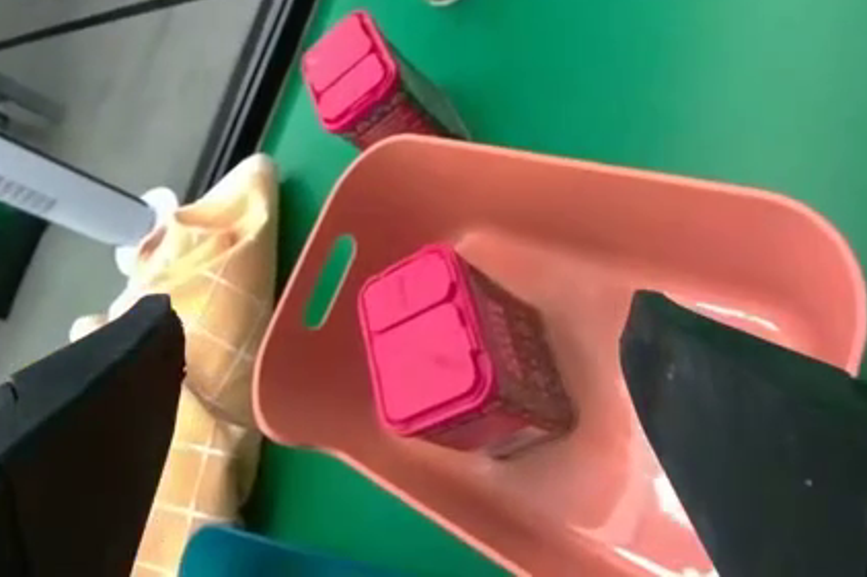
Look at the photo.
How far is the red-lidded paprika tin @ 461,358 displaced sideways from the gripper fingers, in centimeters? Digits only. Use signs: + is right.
+3
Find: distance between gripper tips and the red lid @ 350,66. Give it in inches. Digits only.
10
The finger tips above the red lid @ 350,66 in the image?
no
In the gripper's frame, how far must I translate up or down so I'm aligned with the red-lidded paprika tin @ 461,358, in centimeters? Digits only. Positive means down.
+7
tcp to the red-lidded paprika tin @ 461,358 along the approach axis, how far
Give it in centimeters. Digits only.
11
